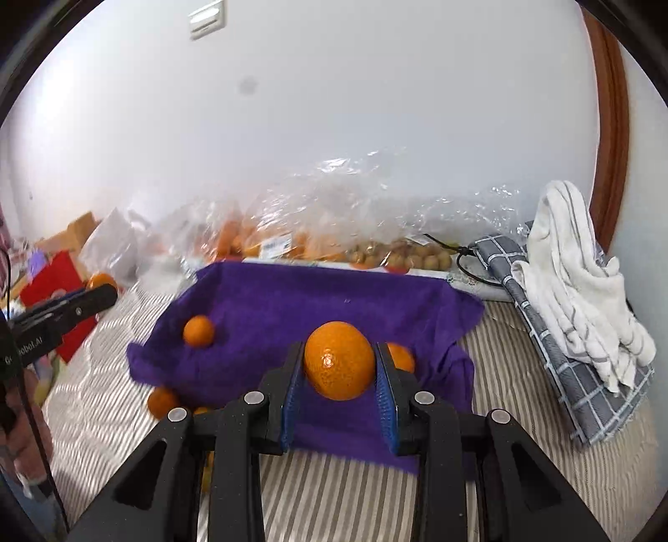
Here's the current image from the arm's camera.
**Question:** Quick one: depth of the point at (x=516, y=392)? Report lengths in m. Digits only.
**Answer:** 0.199

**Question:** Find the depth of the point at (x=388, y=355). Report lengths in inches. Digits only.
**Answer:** 4.1

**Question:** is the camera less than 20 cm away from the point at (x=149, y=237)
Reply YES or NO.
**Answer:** NO

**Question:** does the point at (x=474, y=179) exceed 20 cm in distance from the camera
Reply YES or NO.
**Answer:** YES

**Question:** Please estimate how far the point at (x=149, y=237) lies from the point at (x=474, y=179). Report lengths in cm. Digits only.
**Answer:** 59.0

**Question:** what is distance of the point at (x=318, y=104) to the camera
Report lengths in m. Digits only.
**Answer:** 0.357

